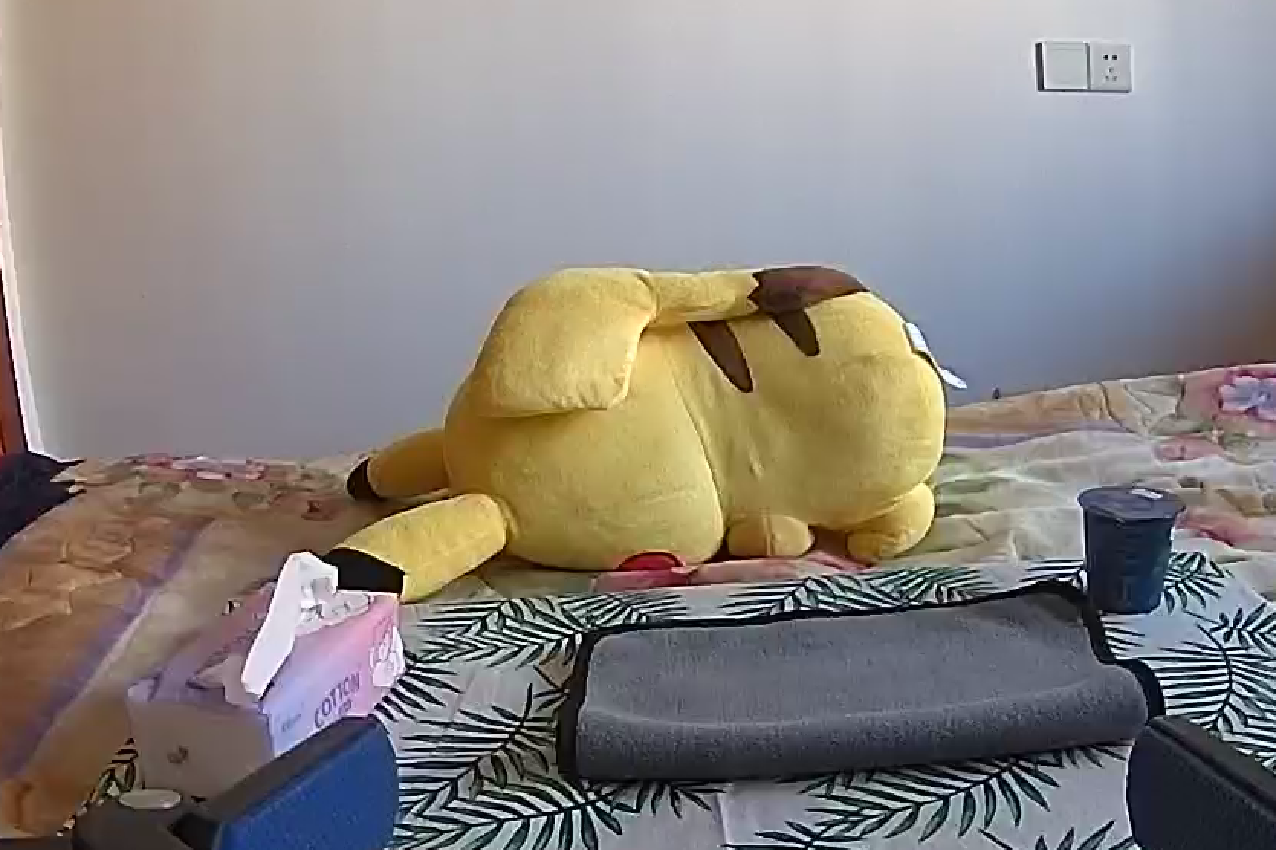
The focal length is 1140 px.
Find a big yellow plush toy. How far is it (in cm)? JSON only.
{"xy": [627, 416], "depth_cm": 81.4}
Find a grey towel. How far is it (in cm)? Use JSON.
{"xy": [992, 678], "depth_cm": 58.7}
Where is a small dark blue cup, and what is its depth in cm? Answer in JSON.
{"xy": [1128, 526], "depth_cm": 66.4}
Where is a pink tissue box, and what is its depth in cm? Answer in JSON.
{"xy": [204, 733], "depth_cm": 47.4}
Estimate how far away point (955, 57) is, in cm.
177.7
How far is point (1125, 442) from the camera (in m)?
1.08
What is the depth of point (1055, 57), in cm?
178.6
